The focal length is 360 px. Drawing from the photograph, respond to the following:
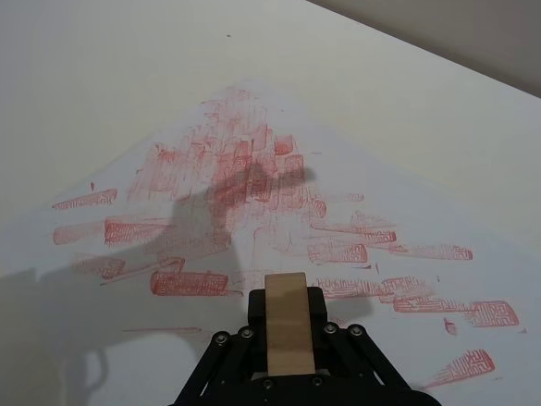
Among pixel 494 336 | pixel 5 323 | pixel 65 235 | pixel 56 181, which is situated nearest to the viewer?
pixel 494 336

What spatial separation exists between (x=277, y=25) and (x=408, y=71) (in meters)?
0.108

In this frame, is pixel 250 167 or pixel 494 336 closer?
pixel 494 336

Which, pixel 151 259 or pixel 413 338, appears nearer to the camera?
pixel 413 338

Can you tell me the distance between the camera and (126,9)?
0.314 m

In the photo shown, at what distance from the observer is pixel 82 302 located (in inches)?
7.45

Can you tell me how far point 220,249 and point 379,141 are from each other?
11.3 centimetres

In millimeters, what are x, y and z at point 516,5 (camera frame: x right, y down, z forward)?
(167, -135, 243)

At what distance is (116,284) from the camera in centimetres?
19.2

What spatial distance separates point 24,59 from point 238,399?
1.065ft

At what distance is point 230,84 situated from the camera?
25.6 cm

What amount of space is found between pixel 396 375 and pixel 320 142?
0.140 m

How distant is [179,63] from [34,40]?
0.142 meters

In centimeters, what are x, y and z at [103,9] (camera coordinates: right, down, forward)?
(-14.5, -16.8, 31.8)

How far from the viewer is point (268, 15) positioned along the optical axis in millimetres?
291

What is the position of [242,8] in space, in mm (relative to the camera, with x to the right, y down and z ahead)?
(-23, -159, 299)

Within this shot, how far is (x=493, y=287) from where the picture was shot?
16.9cm

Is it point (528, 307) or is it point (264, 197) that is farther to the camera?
point (264, 197)

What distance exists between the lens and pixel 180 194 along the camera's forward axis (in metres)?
0.216

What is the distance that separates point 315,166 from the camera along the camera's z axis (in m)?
0.215

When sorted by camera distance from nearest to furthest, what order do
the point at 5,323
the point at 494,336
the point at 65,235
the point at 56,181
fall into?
the point at 494,336 < the point at 5,323 < the point at 65,235 < the point at 56,181

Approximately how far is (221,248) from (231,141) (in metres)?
0.073

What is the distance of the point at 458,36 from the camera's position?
10.62 inches
